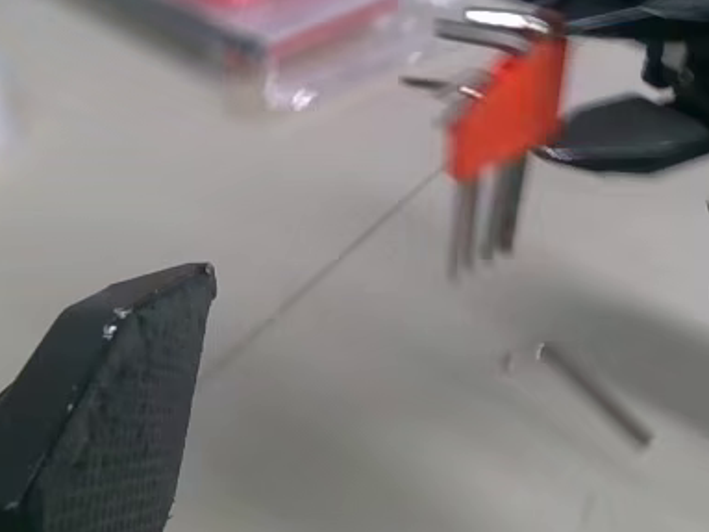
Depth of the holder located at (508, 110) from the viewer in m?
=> 0.147 meters.
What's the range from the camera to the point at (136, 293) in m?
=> 0.084 meters.
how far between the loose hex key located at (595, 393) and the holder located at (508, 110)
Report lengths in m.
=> 0.217 meters.
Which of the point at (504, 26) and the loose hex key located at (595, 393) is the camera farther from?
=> The loose hex key located at (595, 393).
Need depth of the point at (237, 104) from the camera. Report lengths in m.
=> 0.482 meters.
